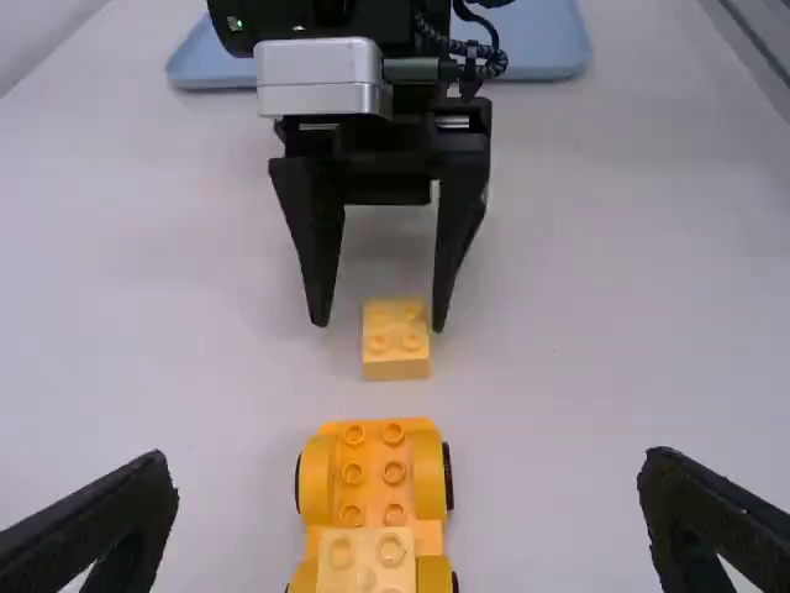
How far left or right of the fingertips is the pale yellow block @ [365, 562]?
13 millimetres to the left or so.
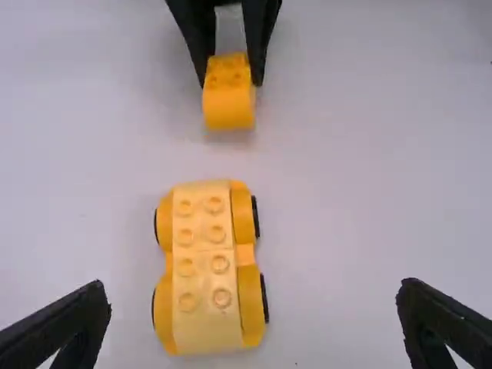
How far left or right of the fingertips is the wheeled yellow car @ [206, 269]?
24 millimetres to the left or so.
